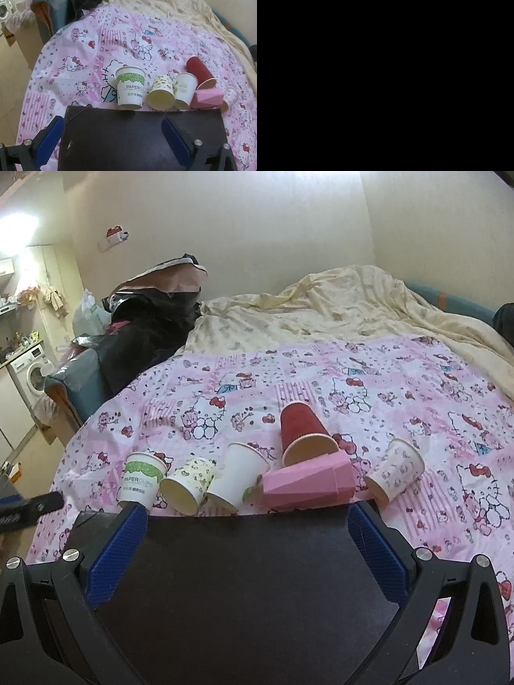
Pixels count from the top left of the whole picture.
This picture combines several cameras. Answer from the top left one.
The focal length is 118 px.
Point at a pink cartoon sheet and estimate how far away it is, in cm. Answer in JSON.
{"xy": [92, 41], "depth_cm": 37.9}
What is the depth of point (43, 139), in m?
0.07
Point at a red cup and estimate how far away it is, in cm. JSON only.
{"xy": [200, 73], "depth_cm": 30.7}
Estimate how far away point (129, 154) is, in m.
0.21
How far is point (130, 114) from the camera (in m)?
0.26
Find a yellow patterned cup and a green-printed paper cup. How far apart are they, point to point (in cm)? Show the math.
Yellow patterned cup: at (160, 93), depth ≈ 24.7 cm
Green-printed paper cup: at (130, 88), depth ≈ 24.0 cm
Gap across the image ≈ 7.1 cm
Depth gap = 24.7 - 24.0 = 0.7 cm
Distance = sqrt(gap across the image^2 + depth gap^2) = sqrt(7.1^2 + 0.7^2) = 7.1 cm
